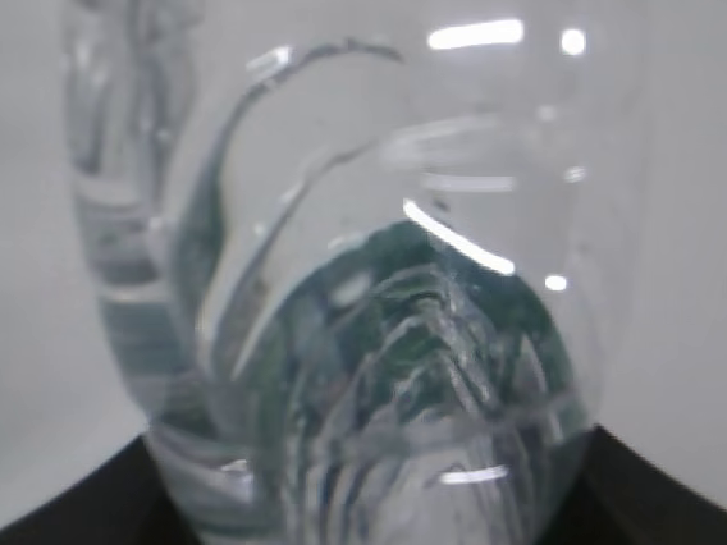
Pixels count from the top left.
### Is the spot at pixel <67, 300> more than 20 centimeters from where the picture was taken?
yes

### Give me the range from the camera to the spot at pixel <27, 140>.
25.8 centimeters from the camera.

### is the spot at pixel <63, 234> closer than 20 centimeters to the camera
no

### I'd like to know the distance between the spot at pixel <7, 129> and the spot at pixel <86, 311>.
The distance is about 8.1 centimeters.

